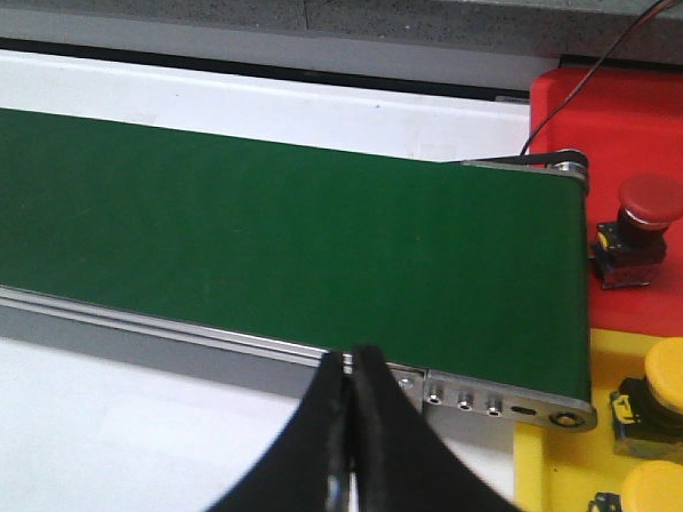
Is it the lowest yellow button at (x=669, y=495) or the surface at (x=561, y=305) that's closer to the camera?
the lowest yellow button at (x=669, y=495)

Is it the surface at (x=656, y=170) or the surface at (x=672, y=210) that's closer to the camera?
the surface at (x=672, y=210)

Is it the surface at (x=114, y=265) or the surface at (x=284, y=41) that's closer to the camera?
the surface at (x=114, y=265)

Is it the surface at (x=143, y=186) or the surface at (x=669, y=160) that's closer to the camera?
the surface at (x=143, y=186)

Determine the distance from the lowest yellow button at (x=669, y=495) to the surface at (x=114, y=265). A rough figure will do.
30 centimeters

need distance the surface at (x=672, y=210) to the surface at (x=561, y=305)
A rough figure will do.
9 centimeters

